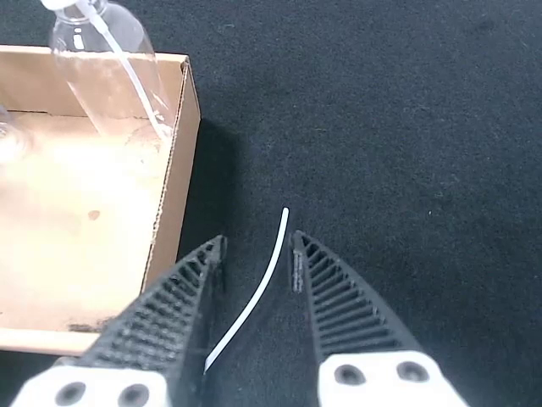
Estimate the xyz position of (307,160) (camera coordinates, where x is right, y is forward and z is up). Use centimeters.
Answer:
(2.6, 23.4, 2.3)

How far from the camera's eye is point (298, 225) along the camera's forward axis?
0.706 feet

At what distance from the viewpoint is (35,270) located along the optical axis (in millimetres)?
209

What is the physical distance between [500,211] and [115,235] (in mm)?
216

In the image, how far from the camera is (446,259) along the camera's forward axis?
0.670 feet

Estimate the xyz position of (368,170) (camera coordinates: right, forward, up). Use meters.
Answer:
(0.062, 0.230, 0.017)

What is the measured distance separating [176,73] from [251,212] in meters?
0.086

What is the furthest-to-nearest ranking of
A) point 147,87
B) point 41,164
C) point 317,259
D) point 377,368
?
1. point 41,164
2. point 147,87
3. point 317,259
4. point 377,368

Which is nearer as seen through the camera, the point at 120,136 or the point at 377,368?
the point at 377,368

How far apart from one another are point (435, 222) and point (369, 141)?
0.062 metres

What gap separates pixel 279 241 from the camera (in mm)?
212

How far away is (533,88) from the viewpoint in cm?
25.3

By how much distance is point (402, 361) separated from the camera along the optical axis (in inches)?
3.45

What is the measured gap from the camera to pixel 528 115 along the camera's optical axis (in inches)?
9.57

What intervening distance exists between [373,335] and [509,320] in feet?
0.432

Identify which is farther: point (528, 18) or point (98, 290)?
point (528, 18)

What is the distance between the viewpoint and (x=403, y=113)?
0.811 feet

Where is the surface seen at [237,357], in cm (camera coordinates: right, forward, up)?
(-1.3, 18.6, -7.7)

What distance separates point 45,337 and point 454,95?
0.861 feet

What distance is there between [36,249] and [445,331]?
0.719 feet

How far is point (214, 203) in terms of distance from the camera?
223 millimetres

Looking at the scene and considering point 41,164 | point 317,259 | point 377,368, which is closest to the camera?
point 377,368

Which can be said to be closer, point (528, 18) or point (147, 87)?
point (147, 87)
